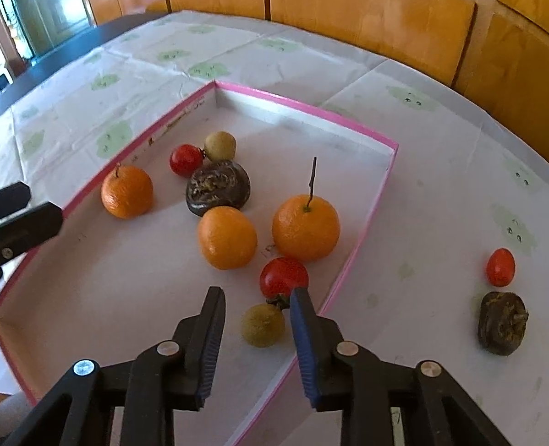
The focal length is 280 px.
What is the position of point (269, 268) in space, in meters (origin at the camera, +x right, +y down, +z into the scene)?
(-0.003, 0.025, 0.156)

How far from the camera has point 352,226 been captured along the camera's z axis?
19.3 cm

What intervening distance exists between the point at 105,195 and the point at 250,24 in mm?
446

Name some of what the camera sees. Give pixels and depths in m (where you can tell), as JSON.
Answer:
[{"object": "small yellowish fruit", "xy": [262, 324], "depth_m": 0.137}, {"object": "pink-rimmed tray", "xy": [373, 193]}]

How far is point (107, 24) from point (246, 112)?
2.583 feet

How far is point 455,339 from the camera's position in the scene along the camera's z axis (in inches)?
6.02

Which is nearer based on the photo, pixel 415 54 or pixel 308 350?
pixel 308 350

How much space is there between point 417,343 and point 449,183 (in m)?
0.150

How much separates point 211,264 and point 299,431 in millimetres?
118

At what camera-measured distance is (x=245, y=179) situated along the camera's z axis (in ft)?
0.609

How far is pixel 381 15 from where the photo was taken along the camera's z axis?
12.73 inches

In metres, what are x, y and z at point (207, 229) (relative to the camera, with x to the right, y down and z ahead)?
(-0.039, 0.004, 0.160)

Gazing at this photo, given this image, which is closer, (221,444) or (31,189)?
(221,444)

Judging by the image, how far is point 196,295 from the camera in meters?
0.167

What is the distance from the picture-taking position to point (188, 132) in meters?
0.248

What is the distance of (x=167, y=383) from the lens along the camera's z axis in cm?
6.3

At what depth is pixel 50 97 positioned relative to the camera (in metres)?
0.348

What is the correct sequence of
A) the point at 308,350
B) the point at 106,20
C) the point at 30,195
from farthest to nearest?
the point at 106,20 → the point at 30,195 → the point at 308,350
